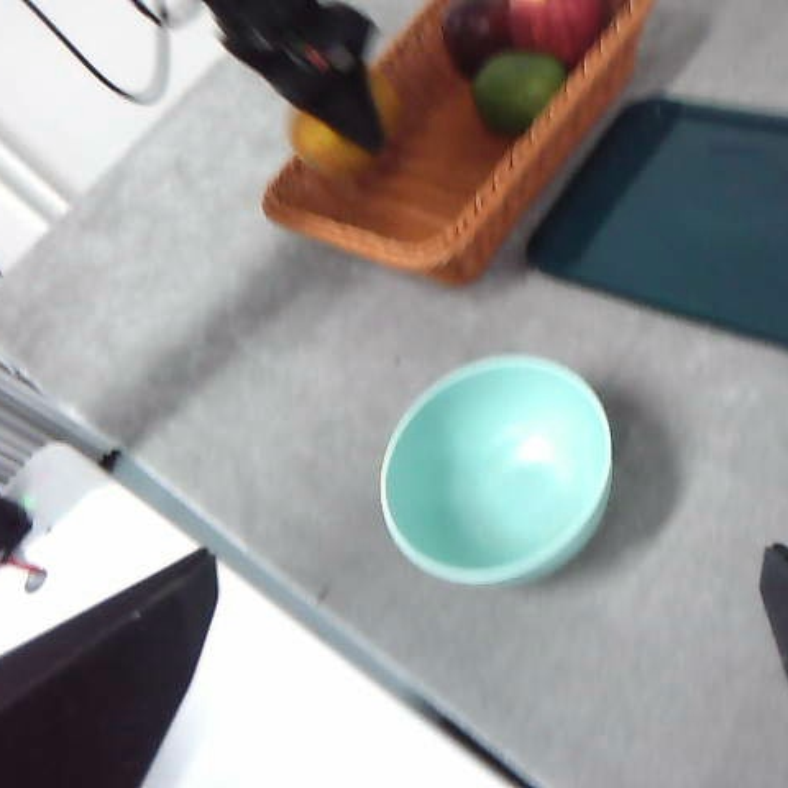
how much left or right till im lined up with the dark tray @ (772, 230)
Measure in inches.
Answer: 6.5 in right
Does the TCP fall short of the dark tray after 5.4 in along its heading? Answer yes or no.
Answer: Yes
